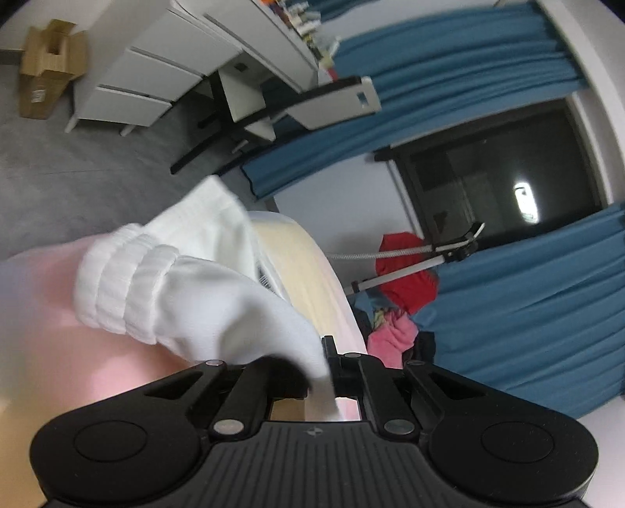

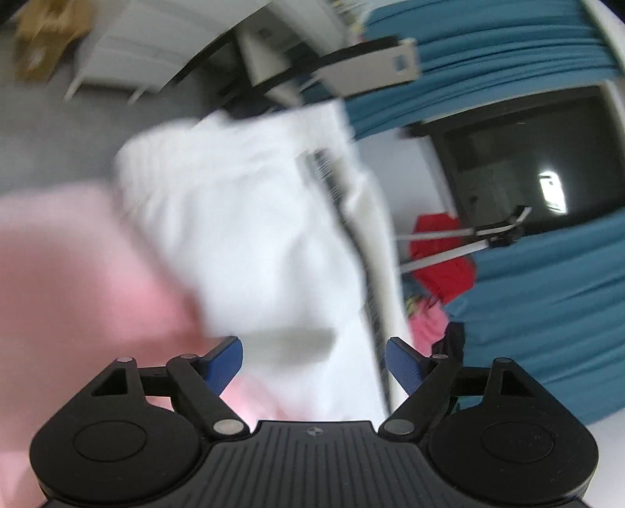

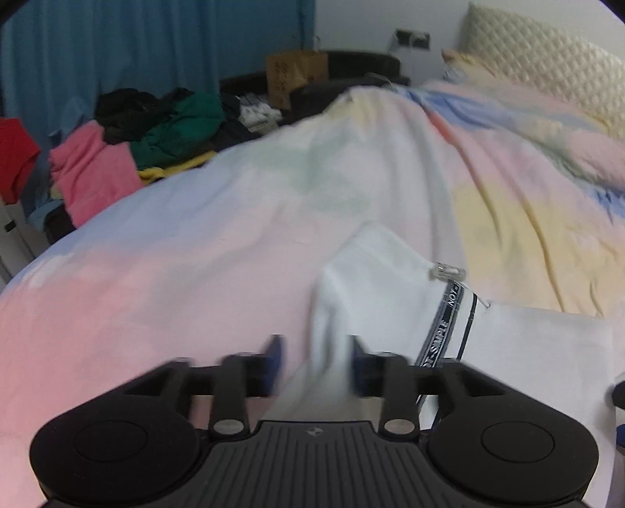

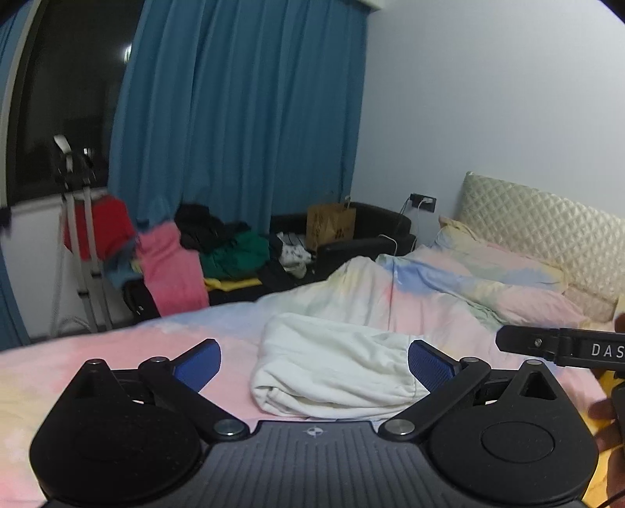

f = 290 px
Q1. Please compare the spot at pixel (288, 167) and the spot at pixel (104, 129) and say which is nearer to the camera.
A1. spot at pixel (104, 129)

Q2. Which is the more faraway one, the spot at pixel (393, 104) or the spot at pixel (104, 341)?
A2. spot at pixel (393, 104)

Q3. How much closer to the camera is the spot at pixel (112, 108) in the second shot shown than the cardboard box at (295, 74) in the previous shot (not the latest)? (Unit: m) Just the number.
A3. 0.39

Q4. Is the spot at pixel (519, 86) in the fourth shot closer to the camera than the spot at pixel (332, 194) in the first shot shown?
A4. yes

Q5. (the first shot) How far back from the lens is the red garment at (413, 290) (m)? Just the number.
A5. 1.55

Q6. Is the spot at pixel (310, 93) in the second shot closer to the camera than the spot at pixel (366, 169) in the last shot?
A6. yes

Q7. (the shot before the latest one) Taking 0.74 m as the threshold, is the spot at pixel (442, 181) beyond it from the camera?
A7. no

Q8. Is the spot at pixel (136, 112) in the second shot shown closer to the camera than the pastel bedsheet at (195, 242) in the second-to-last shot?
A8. no

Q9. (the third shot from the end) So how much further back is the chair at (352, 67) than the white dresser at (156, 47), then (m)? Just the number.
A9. 0.32

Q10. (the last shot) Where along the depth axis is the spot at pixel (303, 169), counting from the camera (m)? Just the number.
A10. 2.10

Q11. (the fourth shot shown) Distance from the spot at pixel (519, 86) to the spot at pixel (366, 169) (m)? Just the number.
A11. 1.32

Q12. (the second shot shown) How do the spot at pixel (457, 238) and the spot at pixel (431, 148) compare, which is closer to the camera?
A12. spot at pixel (457, 238)

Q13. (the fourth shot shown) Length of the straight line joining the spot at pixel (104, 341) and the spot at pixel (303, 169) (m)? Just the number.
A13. 1.81

